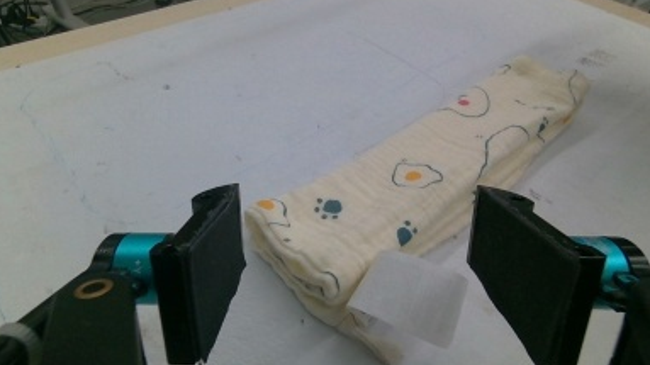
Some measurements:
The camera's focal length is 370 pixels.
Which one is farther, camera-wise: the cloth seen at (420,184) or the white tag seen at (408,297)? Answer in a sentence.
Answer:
Of the cloth seen at (420,184) and the white tag seen at (408,297), the camera is farther from the cloth.
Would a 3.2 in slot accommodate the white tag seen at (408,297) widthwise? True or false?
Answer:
True
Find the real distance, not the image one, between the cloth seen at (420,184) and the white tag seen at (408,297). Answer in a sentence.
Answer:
A string stretched from the cloth seen at (420,184) to the white tag seen at (408,297) would measure 3.2 in.
